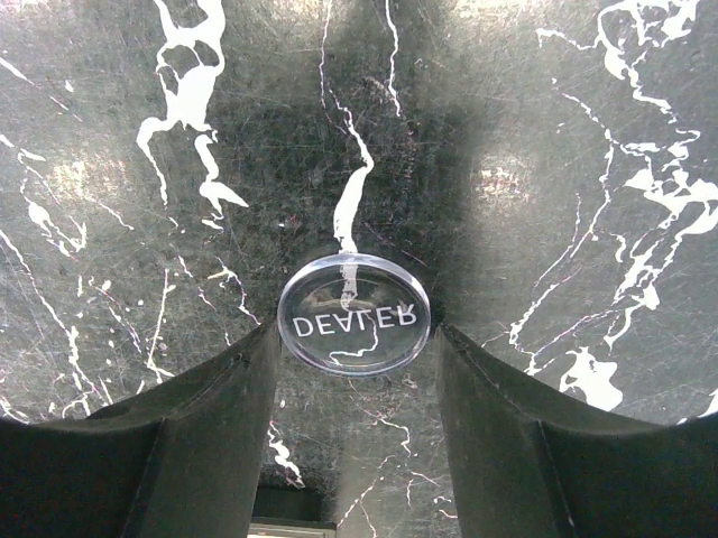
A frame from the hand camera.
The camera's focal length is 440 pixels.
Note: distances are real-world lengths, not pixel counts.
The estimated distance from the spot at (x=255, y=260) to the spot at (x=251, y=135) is 4.0 centimeters.
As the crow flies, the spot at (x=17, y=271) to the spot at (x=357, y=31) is 13.2 centimeters.
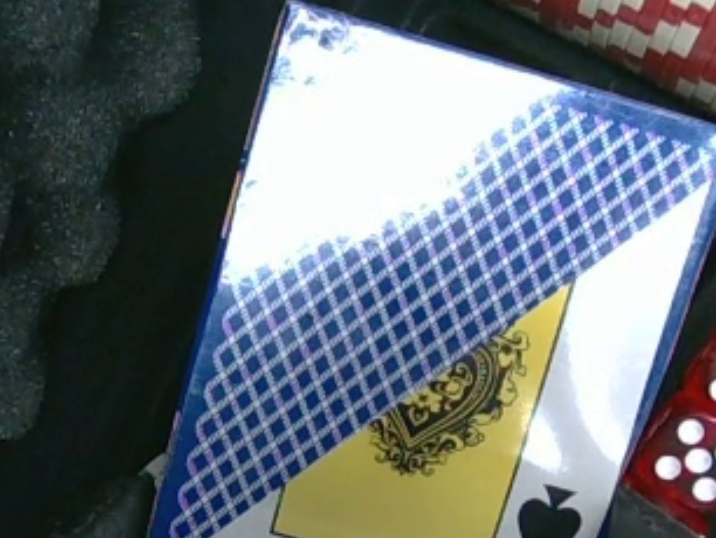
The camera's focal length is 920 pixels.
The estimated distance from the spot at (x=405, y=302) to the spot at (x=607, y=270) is 2.8 centimeters.
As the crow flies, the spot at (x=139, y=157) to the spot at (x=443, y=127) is 7.4 centimeters.
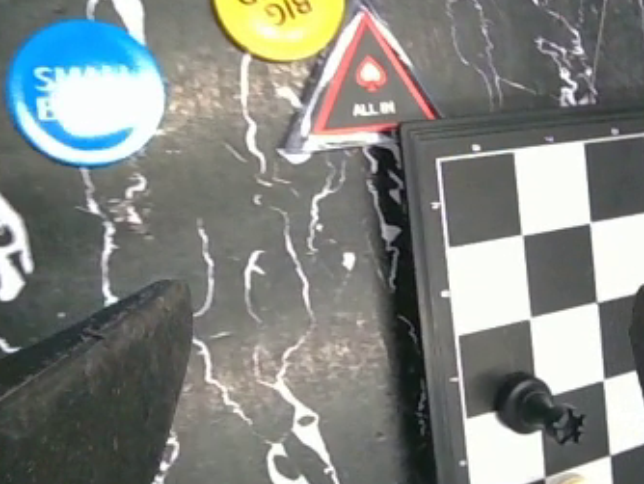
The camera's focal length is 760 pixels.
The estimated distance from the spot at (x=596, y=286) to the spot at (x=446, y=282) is 7.5 centimeters.
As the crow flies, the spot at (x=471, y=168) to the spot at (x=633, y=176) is 8.3 centimeters.
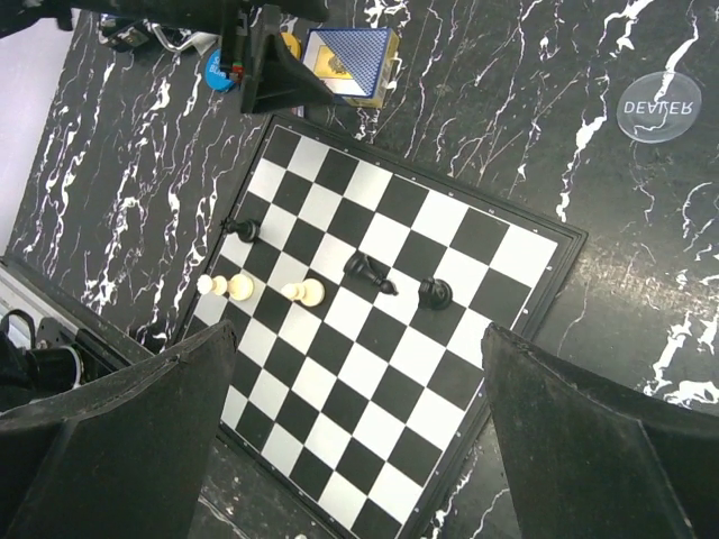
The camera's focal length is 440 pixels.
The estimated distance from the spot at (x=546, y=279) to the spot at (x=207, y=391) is 26.4 centimeters.
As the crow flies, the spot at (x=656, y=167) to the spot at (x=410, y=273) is 19.2 centimeters.
